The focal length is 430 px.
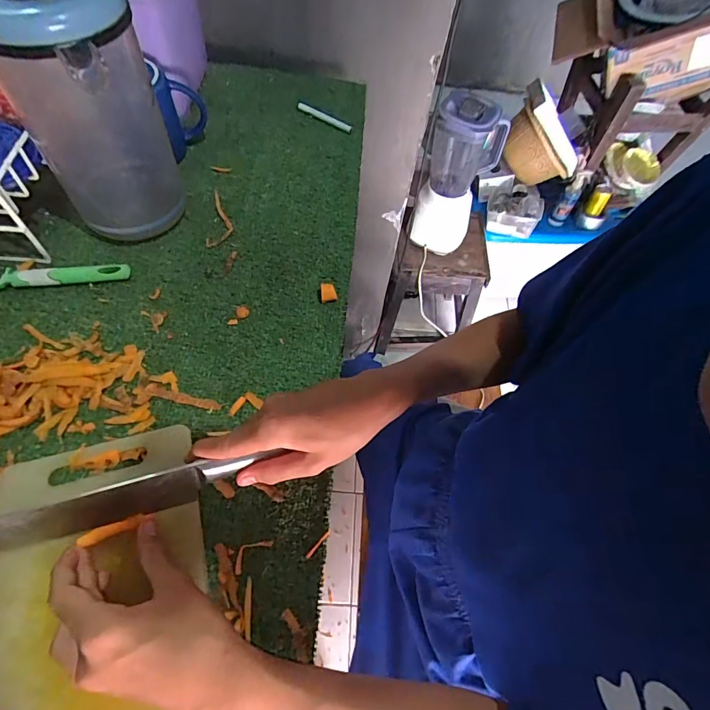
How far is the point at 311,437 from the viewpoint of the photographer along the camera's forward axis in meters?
0.305

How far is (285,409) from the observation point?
311 millimetres

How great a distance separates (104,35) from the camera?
12.68 inches

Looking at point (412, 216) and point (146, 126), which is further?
point (412, 216)

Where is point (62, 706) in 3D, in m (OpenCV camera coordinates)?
(-0.188, 0.226, 0.273)

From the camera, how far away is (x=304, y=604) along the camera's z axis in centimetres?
31.3

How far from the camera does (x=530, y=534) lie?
1.147ft

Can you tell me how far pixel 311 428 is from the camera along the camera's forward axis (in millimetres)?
303

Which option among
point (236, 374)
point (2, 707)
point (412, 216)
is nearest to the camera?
point (2, 707)

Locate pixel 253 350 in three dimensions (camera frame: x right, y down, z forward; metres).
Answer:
(-0.101, -0.004, 0.423)

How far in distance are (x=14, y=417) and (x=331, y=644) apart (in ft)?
3.622

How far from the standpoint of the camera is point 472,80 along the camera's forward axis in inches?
96.49

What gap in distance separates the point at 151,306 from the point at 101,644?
0.304m

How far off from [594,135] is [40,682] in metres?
1.622

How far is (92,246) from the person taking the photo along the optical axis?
1.584ft

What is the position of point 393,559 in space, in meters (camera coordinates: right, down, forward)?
(0.050, 0.262, 0.545)

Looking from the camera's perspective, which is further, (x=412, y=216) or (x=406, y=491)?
(x=412, y=216)

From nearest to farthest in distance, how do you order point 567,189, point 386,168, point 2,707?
1. point 2,707
2. point 386,168
3. point 567,189

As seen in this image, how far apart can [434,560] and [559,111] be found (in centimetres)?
152.5

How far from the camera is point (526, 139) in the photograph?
127.8 cm

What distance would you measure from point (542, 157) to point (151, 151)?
124.0 cm

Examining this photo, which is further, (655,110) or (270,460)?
(655,110)

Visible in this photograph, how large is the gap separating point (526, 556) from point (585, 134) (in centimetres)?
145.8
